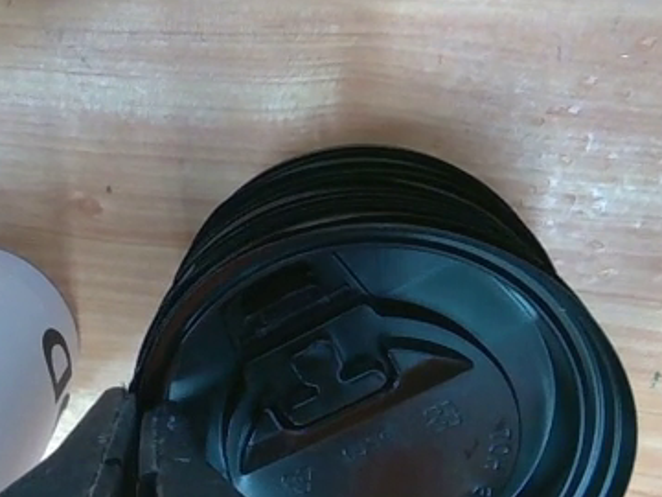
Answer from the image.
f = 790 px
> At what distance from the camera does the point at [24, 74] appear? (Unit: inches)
8.0
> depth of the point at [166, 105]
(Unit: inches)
8.1
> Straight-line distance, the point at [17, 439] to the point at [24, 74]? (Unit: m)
0.097
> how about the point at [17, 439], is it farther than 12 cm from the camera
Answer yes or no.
yes
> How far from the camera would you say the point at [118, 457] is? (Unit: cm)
10.6
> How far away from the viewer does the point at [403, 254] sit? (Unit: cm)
16.0
